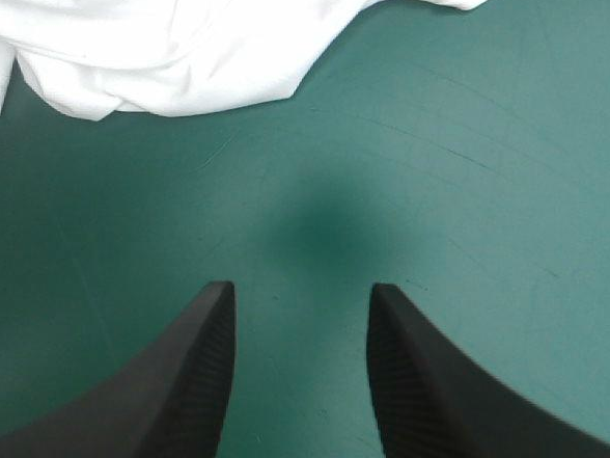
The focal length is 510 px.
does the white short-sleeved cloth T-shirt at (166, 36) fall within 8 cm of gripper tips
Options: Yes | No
No

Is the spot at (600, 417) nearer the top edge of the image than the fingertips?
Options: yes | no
no

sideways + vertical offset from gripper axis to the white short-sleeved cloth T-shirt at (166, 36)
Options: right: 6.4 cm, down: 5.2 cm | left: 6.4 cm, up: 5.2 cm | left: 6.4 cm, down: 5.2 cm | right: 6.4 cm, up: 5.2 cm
left: 6.4 cm, up: 5.2 cm

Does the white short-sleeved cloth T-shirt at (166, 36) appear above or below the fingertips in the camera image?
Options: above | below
above

